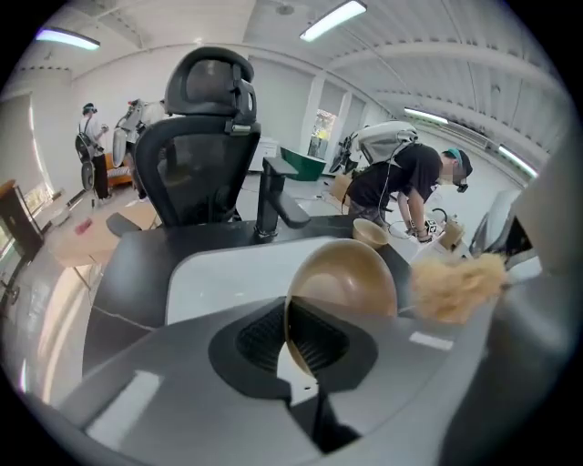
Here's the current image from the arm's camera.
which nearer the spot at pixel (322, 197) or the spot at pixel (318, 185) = The spot at pixel (322, 197)
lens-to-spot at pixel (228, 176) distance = 0.51 metres
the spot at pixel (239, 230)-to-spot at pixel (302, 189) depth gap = 2.39 metres
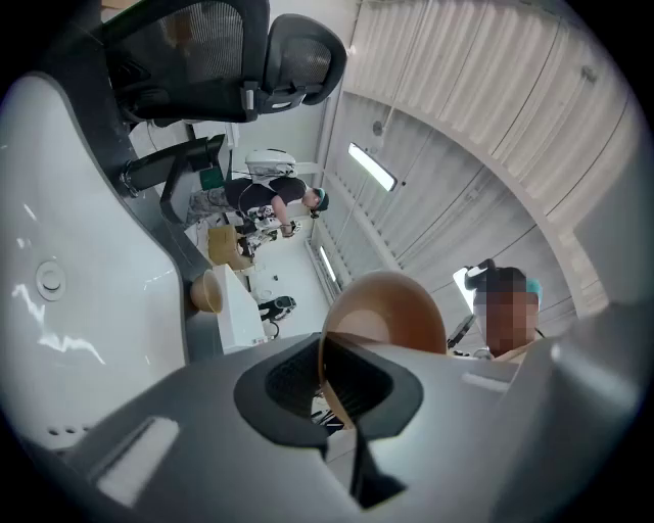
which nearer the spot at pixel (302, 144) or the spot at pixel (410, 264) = The spot at pixel (410, 264)
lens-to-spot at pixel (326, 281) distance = 4.60 metres
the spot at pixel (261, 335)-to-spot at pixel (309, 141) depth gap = 1.20 metres
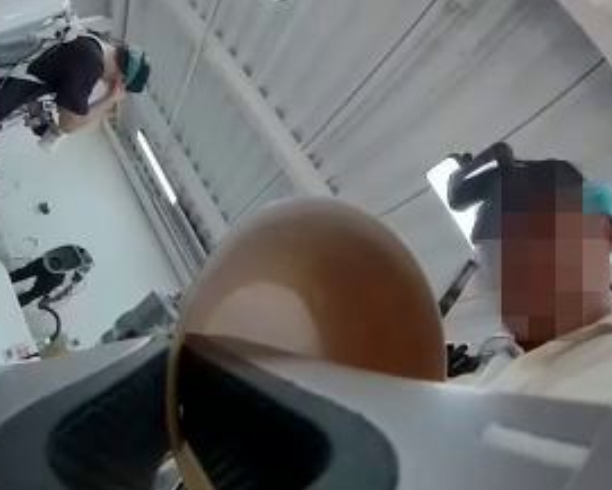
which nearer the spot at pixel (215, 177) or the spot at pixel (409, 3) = The spot at pixel (409, 3)
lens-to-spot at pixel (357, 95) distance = 2.07 metres
